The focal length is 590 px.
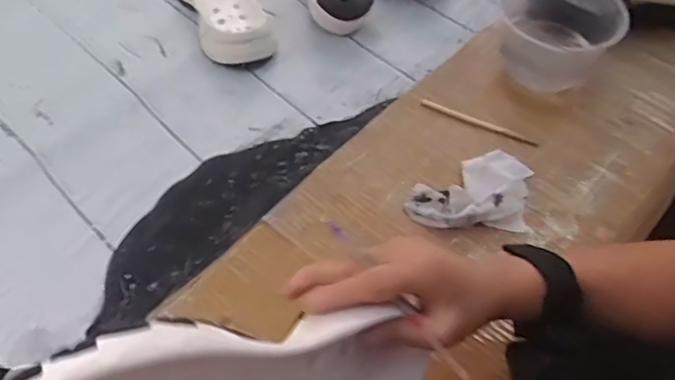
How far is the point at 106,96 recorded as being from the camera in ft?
2.196

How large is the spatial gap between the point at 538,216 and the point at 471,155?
0.314 feet

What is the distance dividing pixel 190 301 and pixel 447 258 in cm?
23.3

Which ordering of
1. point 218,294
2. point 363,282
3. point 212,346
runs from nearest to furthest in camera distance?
1. point 212,346
2. point 363,282
3. point 218,294

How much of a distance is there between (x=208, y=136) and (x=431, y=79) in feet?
0.833

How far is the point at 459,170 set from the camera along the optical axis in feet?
1.936

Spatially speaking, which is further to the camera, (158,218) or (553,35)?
(553,35)

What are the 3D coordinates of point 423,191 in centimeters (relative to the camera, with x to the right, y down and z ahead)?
(8.1, 0.2, 55.9)

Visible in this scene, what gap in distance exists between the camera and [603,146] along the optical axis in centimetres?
63.2

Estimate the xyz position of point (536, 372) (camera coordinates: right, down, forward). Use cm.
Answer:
(13.8, 12.7, 41.2)

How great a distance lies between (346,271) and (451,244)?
215 millimetres

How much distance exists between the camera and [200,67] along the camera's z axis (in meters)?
0.702

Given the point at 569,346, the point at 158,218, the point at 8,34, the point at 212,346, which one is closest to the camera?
the point at 212,346

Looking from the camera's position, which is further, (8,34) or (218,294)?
(8,34)

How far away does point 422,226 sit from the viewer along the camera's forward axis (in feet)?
1.801

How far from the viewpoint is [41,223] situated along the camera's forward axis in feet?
1.866

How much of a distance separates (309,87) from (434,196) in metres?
0.231

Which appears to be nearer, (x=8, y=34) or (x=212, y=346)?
(x=212, y=346)

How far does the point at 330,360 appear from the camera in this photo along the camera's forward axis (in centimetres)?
33.8

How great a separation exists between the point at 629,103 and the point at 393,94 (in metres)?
0.266

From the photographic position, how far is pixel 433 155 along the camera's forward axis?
60.1 centimetres

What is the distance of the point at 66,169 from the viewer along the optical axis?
1.992 feet

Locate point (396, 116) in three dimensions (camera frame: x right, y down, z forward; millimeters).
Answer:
(62, -78, 627)
